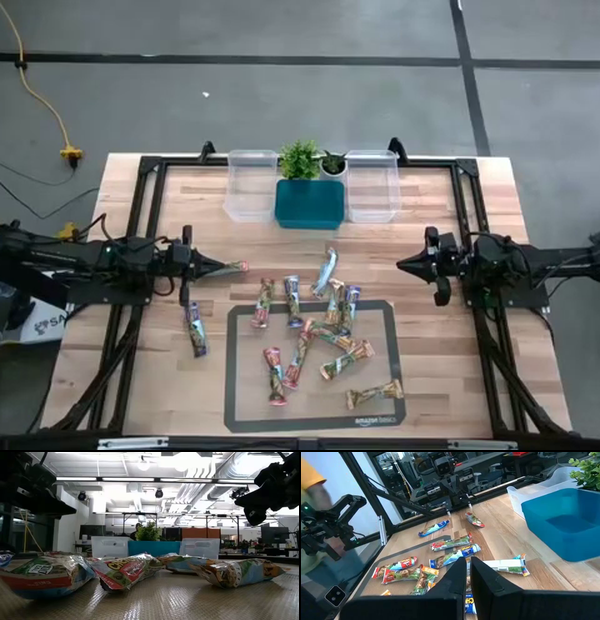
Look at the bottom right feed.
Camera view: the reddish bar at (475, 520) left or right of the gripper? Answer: Right
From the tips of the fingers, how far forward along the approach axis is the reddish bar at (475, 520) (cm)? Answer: 40.5 centimetres
